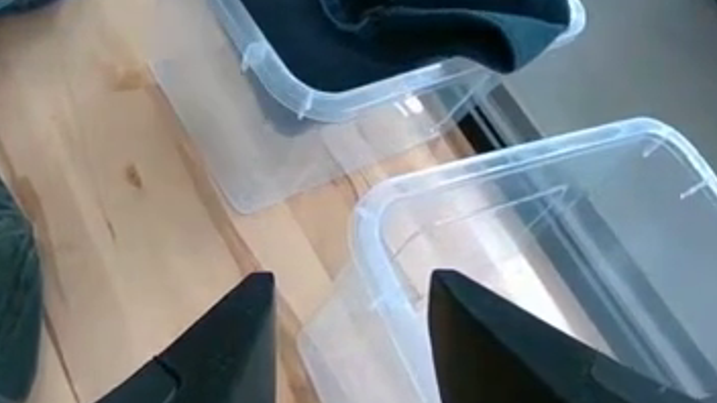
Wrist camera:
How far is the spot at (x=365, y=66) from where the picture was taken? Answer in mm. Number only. 416
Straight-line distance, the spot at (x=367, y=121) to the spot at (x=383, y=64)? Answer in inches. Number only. 1.6
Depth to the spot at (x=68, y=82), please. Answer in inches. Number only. 17.3
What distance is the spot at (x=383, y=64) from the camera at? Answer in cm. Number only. 41.6
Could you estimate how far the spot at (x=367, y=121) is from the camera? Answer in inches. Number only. 15.9
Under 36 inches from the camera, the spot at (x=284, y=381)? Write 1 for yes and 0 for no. 1
